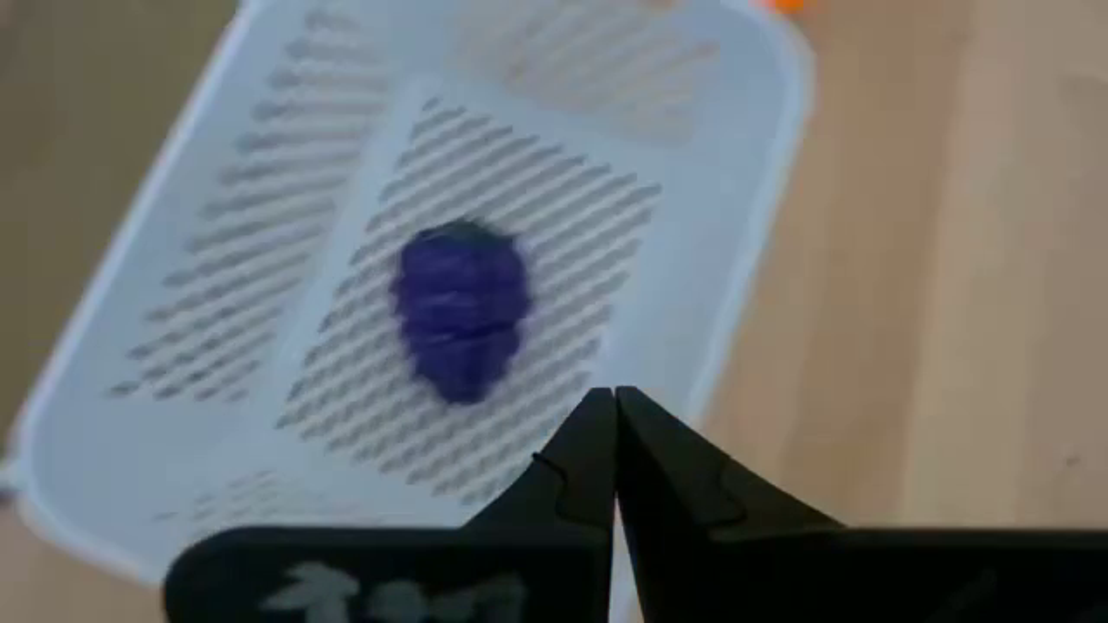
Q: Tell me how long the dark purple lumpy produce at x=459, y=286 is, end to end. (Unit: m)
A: ~0.061 meters
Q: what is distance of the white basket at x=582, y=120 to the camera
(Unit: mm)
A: ~232 millimeters
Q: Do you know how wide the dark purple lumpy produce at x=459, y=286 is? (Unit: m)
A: ~0.042 meters
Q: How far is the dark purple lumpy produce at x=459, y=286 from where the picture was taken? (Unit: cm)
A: ~17.4 centimeters
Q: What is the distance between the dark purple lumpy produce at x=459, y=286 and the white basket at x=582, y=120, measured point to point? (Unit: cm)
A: ~10.1 centimeters
